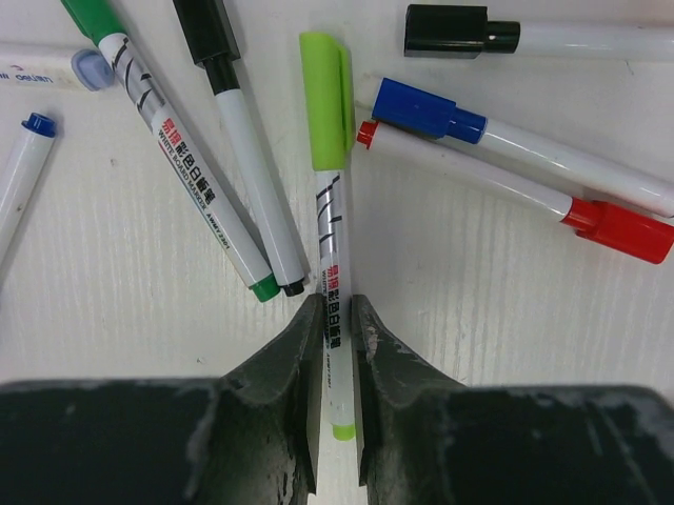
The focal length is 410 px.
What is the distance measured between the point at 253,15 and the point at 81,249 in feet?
0.344

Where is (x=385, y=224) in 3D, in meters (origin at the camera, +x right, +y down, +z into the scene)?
(0.015, -0.009, 0.142)

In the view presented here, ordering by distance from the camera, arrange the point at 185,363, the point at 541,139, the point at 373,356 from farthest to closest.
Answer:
1. the point at 185,363
2. the point at 541,139
3. the point at 373,356

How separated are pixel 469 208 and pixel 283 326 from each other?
0.078 metres

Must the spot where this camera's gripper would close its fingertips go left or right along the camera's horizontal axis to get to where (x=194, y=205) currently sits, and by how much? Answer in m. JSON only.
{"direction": "left", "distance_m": 0.051}

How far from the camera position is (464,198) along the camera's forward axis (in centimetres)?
13.8

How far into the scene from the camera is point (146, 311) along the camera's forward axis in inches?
6.14

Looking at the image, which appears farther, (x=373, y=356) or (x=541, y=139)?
(x=541, y=139)

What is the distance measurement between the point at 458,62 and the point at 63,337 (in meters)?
0.178

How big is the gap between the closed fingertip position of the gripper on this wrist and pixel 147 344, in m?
0.076

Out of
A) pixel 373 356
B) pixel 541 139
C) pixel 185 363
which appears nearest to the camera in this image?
pixel 373 356

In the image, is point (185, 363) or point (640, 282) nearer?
point (640, 282)

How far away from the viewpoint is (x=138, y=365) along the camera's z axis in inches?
6.34

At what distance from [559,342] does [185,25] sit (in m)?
0.163

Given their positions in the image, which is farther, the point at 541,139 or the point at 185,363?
the point at 185,363

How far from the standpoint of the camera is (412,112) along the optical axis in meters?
0.122

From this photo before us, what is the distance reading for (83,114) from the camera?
142 millimetres

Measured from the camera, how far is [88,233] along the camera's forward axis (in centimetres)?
15.1

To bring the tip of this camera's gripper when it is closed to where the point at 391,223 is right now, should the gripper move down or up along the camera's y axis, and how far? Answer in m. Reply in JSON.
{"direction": "up", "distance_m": 0.029}

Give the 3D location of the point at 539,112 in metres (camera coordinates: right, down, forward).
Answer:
(0.063, -0.045, 0.131)

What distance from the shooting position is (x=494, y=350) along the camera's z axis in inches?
5.83

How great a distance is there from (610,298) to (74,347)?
20.2 cm

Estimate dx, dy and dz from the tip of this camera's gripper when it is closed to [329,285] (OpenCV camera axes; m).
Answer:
(-0.003, -0.007, -0.007)

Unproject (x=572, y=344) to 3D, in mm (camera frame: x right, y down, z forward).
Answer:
(82, 33, 145)

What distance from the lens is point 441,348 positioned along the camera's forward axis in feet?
0.491

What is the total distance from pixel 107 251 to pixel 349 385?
102 millimetres

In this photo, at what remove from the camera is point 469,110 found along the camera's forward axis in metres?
0.132
